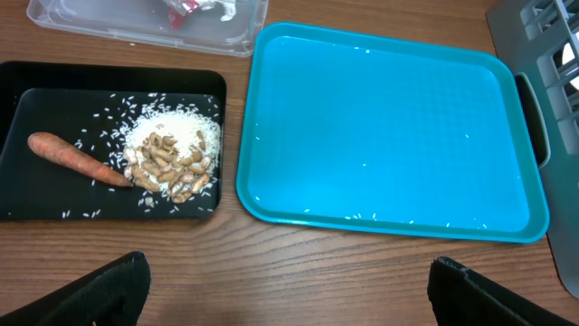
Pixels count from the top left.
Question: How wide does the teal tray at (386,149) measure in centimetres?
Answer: 41

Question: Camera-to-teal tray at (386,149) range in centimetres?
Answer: 40

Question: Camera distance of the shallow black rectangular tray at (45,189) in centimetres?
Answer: 33

